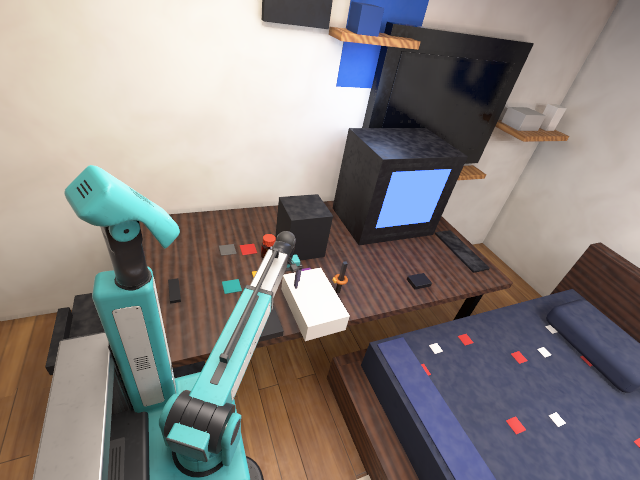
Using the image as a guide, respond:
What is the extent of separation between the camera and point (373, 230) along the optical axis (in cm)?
224.5

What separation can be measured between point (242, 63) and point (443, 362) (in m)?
1.998

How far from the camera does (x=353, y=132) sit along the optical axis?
2.171 m

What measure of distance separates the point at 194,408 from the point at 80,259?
1881 mm

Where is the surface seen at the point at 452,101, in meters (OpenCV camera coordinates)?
(0.925, -0.967, 2.409)

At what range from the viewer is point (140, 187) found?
6.785 feet

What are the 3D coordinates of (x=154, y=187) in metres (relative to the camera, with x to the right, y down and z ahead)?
(-1.007, -0.319, 2.100)

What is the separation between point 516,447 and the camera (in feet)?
5.432

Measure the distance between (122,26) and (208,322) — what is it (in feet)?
4.653

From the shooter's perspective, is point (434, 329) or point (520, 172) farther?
point (520, 172)

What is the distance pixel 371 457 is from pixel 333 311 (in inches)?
33.21

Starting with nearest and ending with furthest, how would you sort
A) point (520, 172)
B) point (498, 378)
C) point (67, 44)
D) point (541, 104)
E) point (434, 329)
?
point (67, 44)
point (498, 378)
point (434, 329)
point (541, 104)
point (520, 172)

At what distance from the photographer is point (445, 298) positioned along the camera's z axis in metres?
2.014

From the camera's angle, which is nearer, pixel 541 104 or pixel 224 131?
pixel 224 131

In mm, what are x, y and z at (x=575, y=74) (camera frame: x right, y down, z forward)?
(2073, -1343, 2801)

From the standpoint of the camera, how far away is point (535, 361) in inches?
81.85

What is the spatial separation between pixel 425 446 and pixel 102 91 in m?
2.314

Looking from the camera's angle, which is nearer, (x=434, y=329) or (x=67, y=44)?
(x=67, y=44)

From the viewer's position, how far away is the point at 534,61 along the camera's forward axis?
256.6 centimetres

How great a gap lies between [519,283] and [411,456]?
2.354 metres

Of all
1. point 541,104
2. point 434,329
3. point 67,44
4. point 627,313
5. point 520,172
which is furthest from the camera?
point 520,172

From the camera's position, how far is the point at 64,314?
1.773 metres

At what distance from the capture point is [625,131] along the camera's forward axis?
2559 mm
